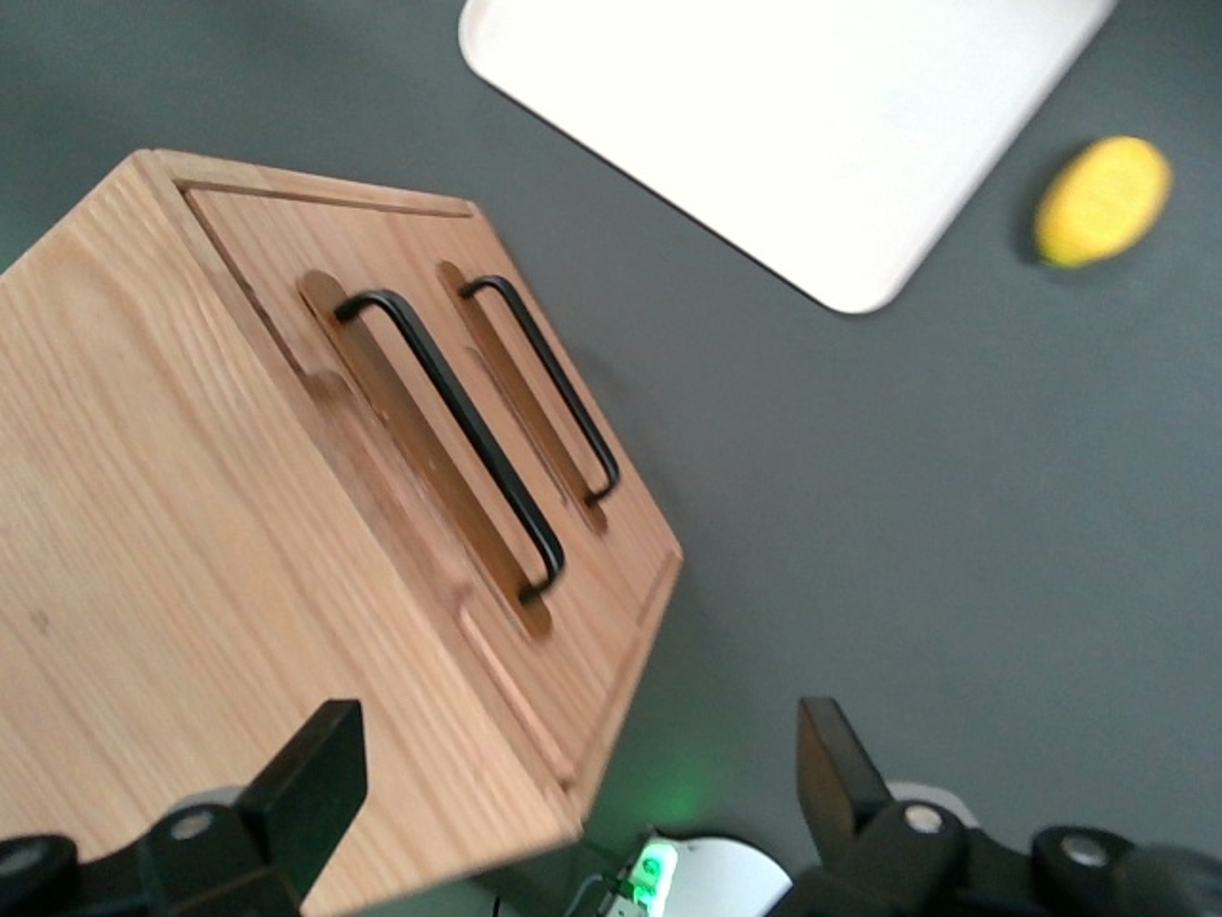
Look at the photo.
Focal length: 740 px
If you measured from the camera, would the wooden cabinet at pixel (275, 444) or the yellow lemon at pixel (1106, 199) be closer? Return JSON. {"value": "wooden cabinet"}
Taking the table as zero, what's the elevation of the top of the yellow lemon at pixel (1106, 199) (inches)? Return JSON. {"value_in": 1.7}
